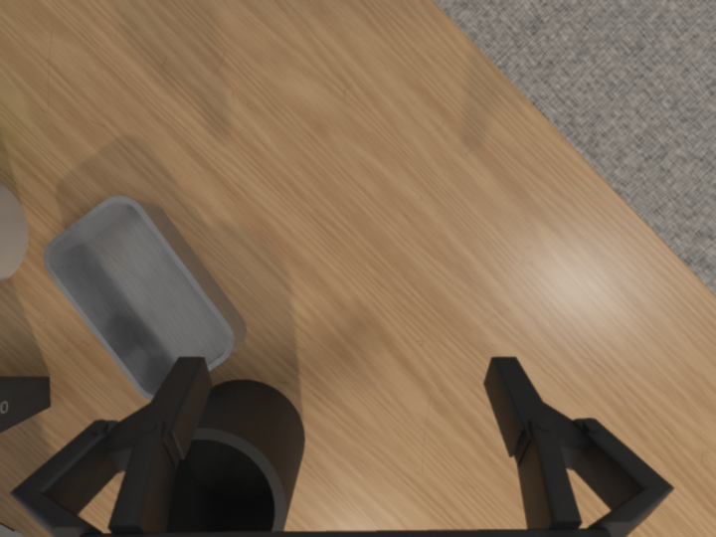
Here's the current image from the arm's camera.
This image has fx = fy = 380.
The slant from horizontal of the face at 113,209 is 89°.
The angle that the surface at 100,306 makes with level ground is 90°.
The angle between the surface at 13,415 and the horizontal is 90°.
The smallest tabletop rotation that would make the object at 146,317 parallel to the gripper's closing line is 54°.
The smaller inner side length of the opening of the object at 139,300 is 0.05 m.
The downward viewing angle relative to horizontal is 87°.
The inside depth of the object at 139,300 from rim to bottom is 0.02 m.
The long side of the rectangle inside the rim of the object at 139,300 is 0.10 m.
